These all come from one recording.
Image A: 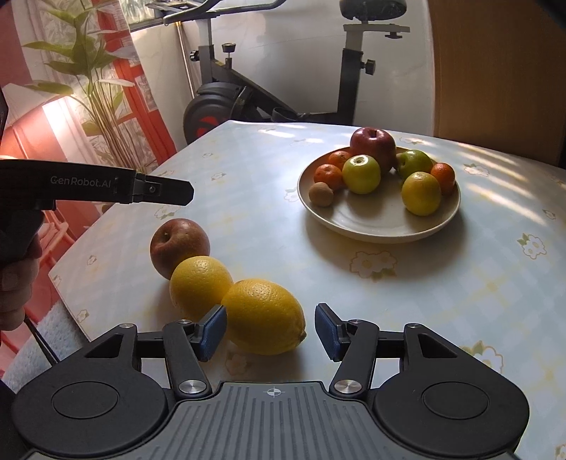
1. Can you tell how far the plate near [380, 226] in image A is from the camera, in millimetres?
Roughly 264 mm
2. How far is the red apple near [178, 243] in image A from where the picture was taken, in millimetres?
Roughly 238 mm
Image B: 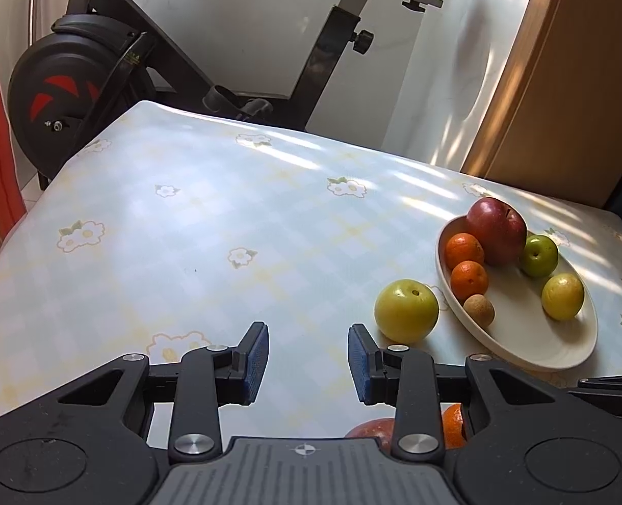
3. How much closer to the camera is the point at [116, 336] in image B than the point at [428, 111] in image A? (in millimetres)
615 mm
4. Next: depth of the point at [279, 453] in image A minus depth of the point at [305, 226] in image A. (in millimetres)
Roughly -257 mm
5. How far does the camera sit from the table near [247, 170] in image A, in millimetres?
Roughly 423 mm
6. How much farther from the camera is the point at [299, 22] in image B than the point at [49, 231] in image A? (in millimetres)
351 mm
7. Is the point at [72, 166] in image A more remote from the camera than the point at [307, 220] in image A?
No
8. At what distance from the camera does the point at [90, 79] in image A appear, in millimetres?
Roughly 544 mm
